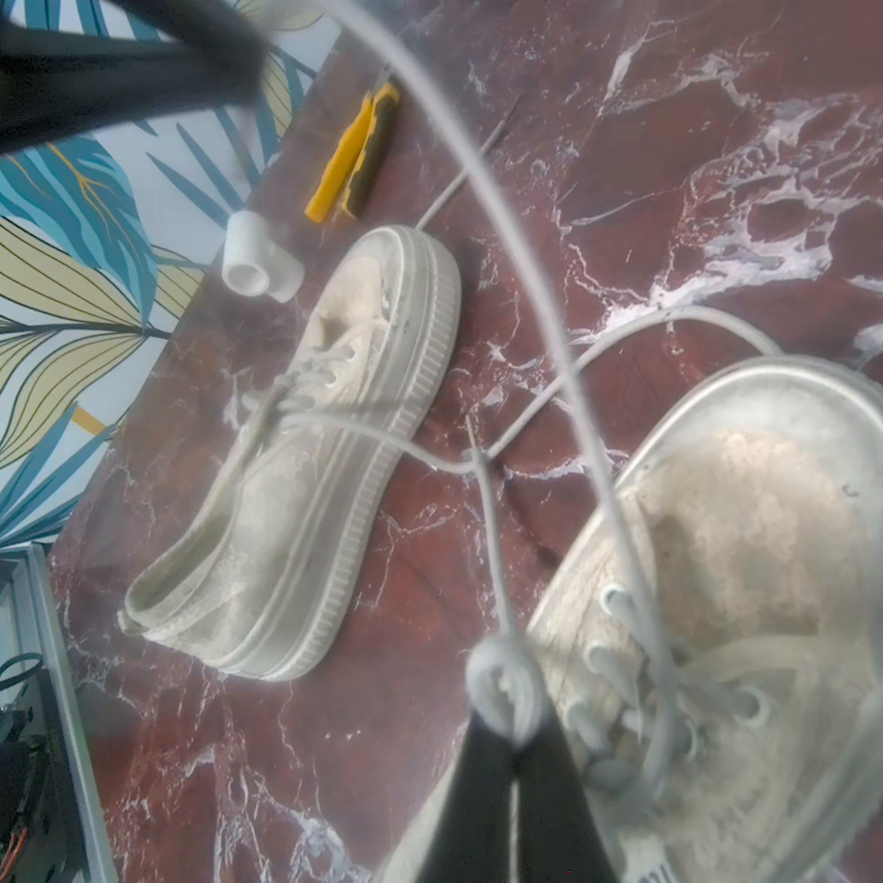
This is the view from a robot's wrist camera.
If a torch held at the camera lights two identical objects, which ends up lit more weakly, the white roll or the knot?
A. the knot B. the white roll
B
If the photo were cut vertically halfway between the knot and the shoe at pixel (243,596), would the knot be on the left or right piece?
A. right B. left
A
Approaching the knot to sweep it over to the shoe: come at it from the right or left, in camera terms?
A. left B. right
B
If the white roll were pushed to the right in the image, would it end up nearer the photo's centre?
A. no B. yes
B
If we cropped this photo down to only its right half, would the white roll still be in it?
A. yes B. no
B
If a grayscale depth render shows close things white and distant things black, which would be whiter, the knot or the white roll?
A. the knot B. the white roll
A
